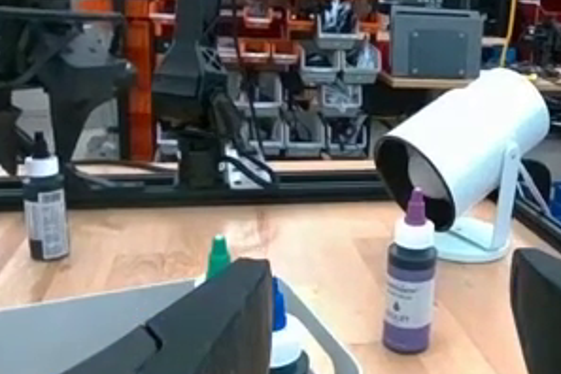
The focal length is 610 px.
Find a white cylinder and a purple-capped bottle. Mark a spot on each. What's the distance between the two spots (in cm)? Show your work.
White cylinder: at (439, 155), depth: about 55.2 cm
Purple-capped bottle: at (410, 252), depth: about 42.4 cm
Gap in the image plane: about 8.1 cm
Depth gap = 55.2 - 42.4 = 12.8 cm
Straight-line distance = sqrt(gap in the image plane^2 + depth gap^2) = sqrt(8.1^2 + 12.8^2) = 15.1 cm
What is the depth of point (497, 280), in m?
0.566
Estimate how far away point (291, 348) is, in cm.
28.4
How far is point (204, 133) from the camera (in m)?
0.712
